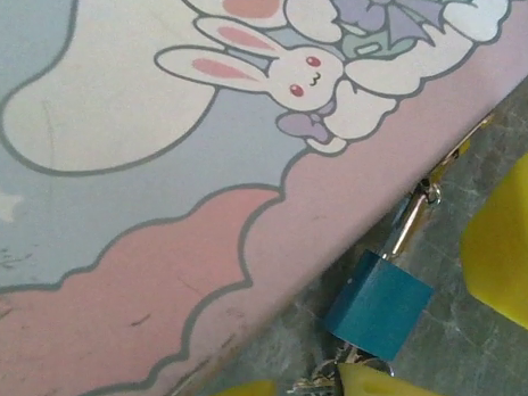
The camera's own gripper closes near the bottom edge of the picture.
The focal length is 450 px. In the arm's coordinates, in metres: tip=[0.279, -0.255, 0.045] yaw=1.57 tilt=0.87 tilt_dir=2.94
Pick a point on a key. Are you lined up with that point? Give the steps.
Key: at (315, 385)
Going straight down, the gripper lands at: (277, 394)
Gap right in the image ≈ 0.011 m
Gap up in the image ≈ 0.003 m
Image right, in the arm's axes = (cos(yaw), sin(yaw)) = (cos(1.57), sin(1.57)) = (0.001, 1.000)
Image up, in the arm's axes = (-sin(yaw), cos(yaw)) = (-1.000, 0.001)
Move = gap right * image right + gap up * image up = 0.011 * (0.001, 1.000) + 0.003 * (-1.000, 0.001) = (-0.003, 0.011) m
Target = tip + move = (0.279, -0.255) + (-0.003, 0.011) = (0.276, -0.244) m
Distance to move = sqrt((-0.003)^2 + 0.011^2) = 0.011 m
Lined up (within 0.02 m)? 0.011 < 0.02, so yes
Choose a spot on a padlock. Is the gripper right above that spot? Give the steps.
Padlock: at (378, 304)
Going straight down, the gripper lands at: (277, 394)
Gap right in the image ≈ 0.023 m
Gap up in the image ≈ 0.022 m
Image right, in the arm's axes = (cos(yaw), sin(yaw)) = (cos(1.57), sin(1.57)) = (0.001, 1.000)
Image up, in the arm's axes = (-sin(yaw), cos(yaw)) = (-1.000, 0.001)
Move = gap right * image right + gap up * image up = 0.023 * (0.001, 1.000) + 0.022 * (-1.000, 0.001) = (-0.022, 0.023) m
Target = tip + move = (0.279, -0.255) + (-0.022, 0.023) = (0.257, -0.232) m
Distance to move = sqrt((-0.022)^2 + 0.023^2) = 0.032 m
Lined up (within 0.02 m)? 0.032 >= 0.02, so no
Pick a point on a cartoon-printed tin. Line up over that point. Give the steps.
Cartoon-printed tin: at (167, 176)
Going straight down, the gripper lands at: (277, 394)
Gap right in the image ≈ -0.028 m
Gap up in the image ≈ 0.026 m
Image right, in the arm's axes = (cos(yaw), sin(yaw)) = (cos(1.57), sin(1.57)) = (0.001, 1.000)
Image up, in the arm's axes = (-sin(yaw), cos(yaw)) = (-1.000, 0.001)
Move = gap right * image right + gap up * image up = -0.028 * (0.001, 1.000) + 0.026 * (-1.000, 0.001) = (-0.026, -0.028) m
Target = tip + move = (0.279, -0.255) + (-0.026, -0.028) = (0.253, -0.283) m
Distance to move = sqrt((-0.026)^2 + (-0.028)^2) = 0.038 m
Lined up already (within 0.02 m)? 0.038 >= 0.02, so no
